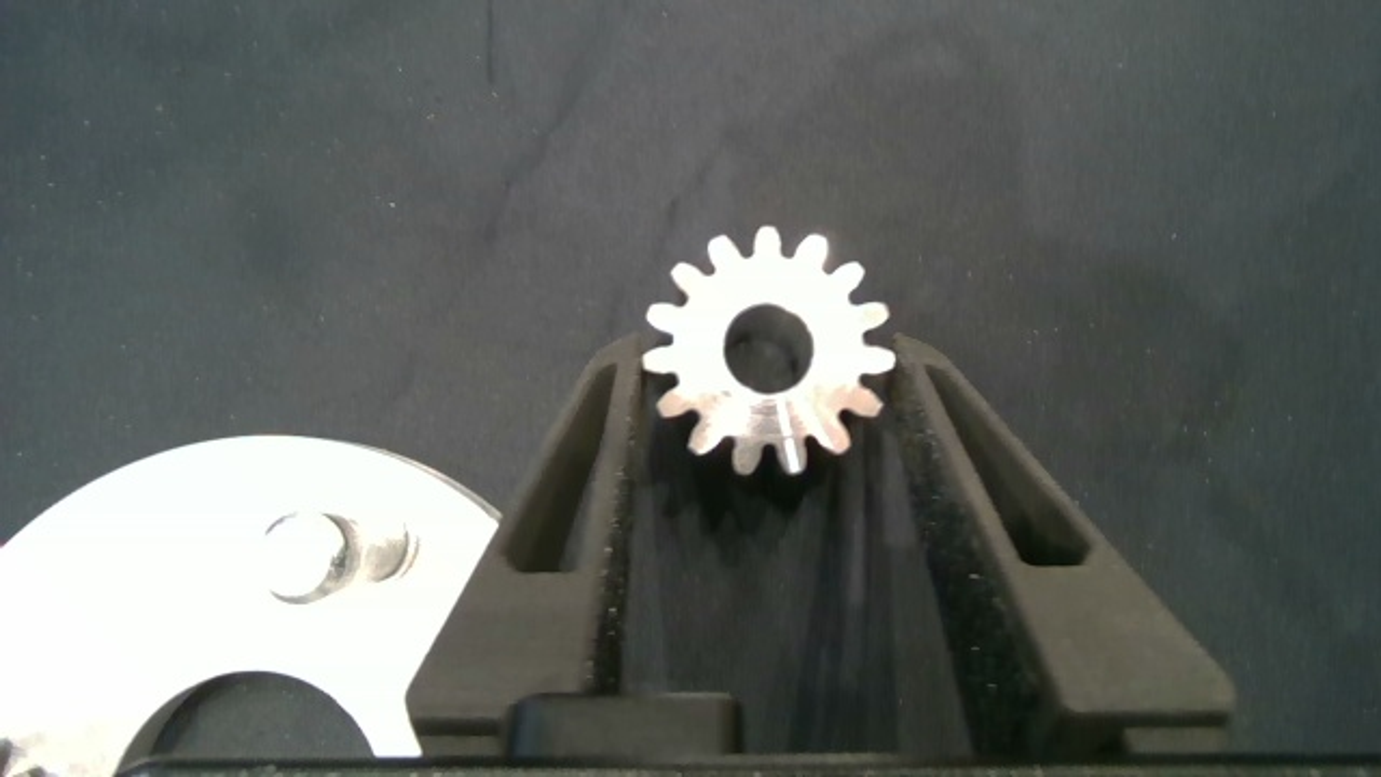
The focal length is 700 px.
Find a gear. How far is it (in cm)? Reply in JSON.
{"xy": [760, 417], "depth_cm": 11.3}
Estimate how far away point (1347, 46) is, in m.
0.145
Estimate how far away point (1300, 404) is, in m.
0.137
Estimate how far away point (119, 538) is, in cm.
13.1
